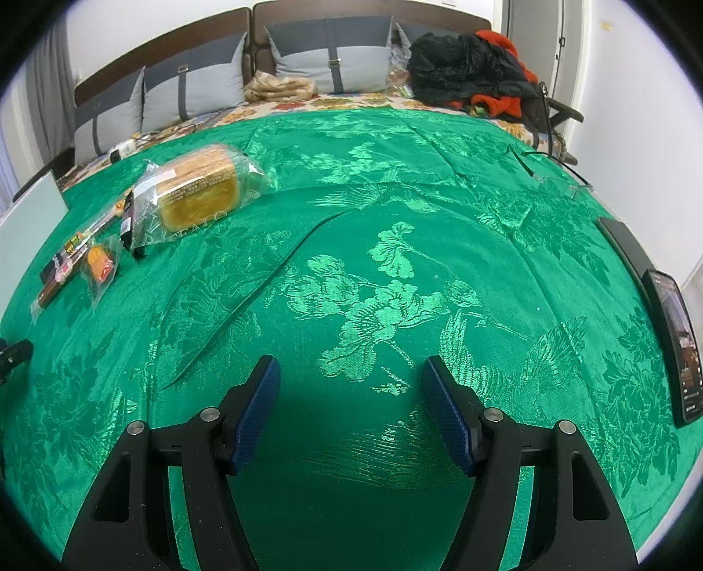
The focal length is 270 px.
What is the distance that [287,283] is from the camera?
6.08 inches

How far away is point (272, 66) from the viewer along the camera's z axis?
0.89 m

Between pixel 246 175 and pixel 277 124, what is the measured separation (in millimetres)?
280

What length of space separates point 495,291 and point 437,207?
91 millimetres

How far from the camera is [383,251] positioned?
0.562 ft

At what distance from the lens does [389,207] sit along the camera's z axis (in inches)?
8.04

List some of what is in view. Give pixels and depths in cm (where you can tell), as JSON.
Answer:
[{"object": "bread loaf", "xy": [198, 191], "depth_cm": 17.2}, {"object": "eyeglasses", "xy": [549, 176], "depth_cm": 28.4}, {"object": "phone", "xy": [672, 338]}, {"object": "gummy", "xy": [100, 262]}]

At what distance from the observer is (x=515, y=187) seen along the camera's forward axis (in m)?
0.24

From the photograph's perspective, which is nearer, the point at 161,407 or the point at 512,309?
the point at 161,407

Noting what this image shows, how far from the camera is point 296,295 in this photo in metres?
0.15

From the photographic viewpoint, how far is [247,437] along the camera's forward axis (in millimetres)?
72

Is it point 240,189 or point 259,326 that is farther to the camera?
point 240,189

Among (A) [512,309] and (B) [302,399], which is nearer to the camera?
(B) [302,399]

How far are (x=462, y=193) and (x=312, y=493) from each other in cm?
24.8

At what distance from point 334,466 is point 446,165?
0.969 ft

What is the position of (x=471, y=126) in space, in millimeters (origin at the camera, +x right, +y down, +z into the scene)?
(236, -316, 409)

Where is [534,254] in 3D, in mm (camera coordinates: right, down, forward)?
(142, -28, 170)

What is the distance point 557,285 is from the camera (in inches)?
5.91
